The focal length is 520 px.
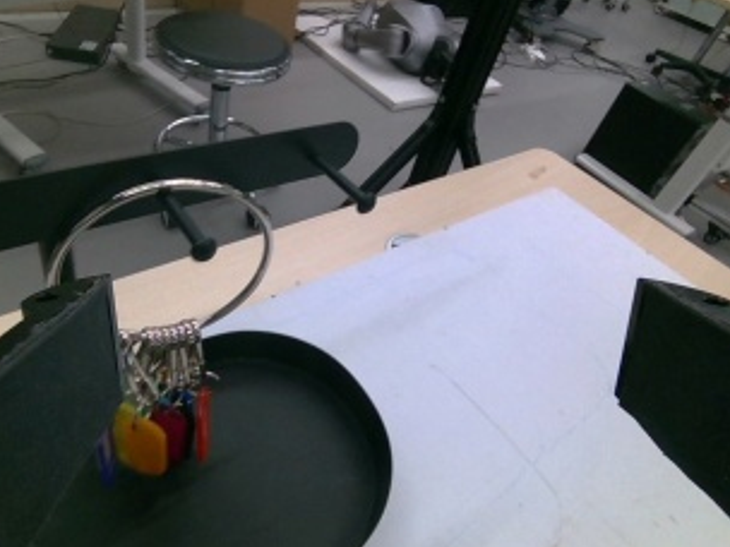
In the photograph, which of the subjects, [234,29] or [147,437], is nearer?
[147,437]

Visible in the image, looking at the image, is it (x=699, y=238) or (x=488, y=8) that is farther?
(x=699, y=238)

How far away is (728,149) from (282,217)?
1.453m

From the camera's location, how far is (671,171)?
6.428 ft

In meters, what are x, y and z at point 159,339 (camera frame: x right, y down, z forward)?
(-0.091, 0.029, 0.222)

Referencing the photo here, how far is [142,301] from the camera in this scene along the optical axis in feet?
1.263

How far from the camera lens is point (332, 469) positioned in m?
0.317

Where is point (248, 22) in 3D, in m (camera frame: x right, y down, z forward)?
(-0.293, -0.630, 1.276)

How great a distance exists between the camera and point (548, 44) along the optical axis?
10.732 ft

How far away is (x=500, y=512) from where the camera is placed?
327 mm

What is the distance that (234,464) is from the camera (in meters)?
0.301

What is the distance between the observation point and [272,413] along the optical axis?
13.01 inches

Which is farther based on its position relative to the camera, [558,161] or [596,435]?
[558,161]

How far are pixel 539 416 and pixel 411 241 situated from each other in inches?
7.45

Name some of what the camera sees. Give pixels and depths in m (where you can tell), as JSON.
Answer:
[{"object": "key ring", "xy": [159, 250]}, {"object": "black oval tray", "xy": [337, 397], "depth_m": 0.348}, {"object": "black rack", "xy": [82, 202], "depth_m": 0.165}]

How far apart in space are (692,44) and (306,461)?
4.889 m

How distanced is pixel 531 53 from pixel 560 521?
3.116m

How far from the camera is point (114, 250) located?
1.240 meters
